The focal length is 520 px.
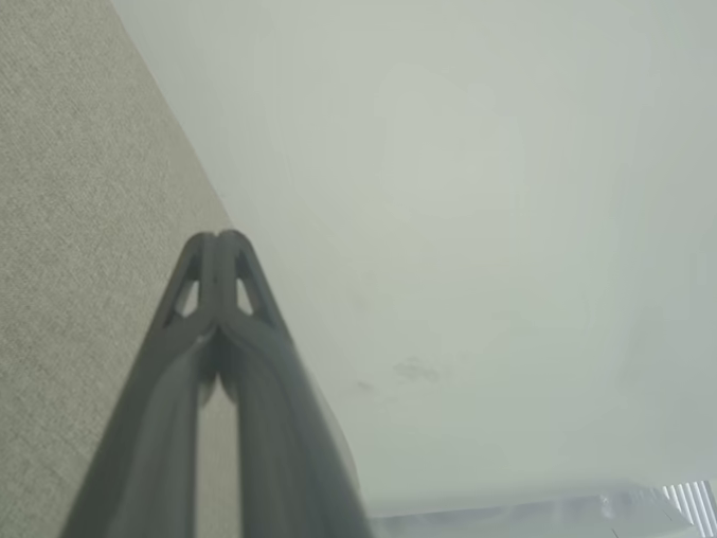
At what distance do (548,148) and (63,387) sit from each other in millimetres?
645

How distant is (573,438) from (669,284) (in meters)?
0.383

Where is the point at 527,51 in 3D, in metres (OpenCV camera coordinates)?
(0.189, -0.246, 0.614)

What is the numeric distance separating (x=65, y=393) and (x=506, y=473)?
1.125m

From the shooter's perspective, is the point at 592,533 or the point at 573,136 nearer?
the point at 573,136

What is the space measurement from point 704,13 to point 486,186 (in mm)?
290

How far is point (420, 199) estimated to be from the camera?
73.0 centimetres

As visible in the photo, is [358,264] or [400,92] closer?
[400,92]

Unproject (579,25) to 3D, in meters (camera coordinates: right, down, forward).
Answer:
(0.240, -0.267, 0.603)

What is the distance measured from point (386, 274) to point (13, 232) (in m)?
0.649

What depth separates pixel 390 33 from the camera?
22.67 inches

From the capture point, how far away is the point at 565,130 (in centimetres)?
68.9

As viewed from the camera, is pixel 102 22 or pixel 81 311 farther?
pixel 102 22

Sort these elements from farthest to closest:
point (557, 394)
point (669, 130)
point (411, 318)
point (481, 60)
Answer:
1. point (557, 394)
2. point (411, 318)
3. point (669, 130)
4. point (481, 60)

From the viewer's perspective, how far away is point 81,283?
22.6 centimetres

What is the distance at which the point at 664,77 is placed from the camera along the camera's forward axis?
2.160ft

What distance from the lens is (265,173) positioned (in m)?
0.673

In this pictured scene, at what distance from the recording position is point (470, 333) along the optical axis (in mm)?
913

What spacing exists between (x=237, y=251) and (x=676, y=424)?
1187 mm

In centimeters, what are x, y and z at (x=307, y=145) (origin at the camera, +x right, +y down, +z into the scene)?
(-6.3, -15.7, 65.5)

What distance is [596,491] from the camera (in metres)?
1.265

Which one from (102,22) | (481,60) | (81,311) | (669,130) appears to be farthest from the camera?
(669,130)

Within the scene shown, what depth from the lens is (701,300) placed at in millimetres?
914
